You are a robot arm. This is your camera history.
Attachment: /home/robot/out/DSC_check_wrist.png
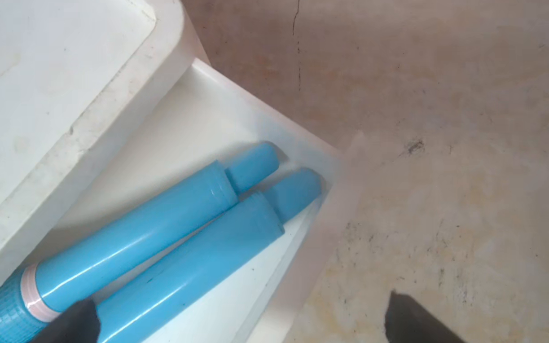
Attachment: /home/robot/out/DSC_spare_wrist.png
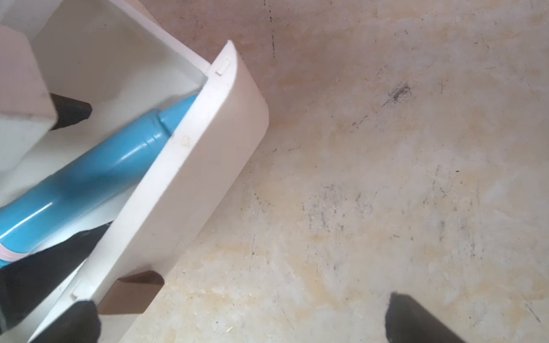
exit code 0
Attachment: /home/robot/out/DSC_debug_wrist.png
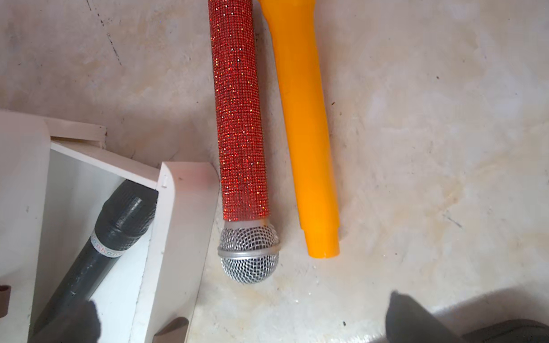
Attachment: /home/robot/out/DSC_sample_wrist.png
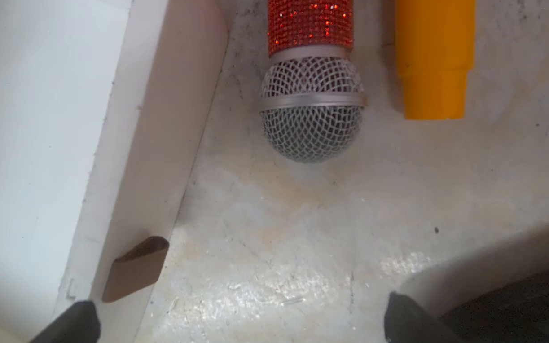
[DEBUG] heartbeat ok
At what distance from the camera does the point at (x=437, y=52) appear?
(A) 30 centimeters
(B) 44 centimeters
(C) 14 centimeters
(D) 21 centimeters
C

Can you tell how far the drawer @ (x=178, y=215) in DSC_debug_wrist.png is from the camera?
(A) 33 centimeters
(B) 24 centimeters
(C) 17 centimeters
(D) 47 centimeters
B

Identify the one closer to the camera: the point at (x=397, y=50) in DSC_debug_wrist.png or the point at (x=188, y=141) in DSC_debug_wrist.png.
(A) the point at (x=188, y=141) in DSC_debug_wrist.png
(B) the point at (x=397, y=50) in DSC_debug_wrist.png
B

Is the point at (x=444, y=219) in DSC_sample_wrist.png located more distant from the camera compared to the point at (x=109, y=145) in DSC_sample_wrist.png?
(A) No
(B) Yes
B

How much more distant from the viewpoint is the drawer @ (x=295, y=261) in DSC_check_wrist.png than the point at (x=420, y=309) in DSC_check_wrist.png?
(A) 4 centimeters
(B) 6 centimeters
B

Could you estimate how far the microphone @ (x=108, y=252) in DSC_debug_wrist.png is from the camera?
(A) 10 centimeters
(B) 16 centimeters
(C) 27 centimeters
C

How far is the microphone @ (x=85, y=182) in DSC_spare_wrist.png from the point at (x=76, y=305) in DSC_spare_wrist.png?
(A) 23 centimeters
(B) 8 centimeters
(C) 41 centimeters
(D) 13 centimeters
D

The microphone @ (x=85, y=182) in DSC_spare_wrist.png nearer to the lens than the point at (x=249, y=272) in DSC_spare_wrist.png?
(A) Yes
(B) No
A

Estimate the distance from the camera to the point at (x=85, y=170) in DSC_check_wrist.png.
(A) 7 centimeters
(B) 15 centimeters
B

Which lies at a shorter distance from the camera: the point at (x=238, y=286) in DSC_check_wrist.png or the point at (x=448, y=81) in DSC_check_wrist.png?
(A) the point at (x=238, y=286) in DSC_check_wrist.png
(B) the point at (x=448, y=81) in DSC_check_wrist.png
A

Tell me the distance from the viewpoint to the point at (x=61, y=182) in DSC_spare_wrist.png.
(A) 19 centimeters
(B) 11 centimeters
A

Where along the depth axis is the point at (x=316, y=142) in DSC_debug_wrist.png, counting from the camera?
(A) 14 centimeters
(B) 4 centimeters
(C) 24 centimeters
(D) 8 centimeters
C

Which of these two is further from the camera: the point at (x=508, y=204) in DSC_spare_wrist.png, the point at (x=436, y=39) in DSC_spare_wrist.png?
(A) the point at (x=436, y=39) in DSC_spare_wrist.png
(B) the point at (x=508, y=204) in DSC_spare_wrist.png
A

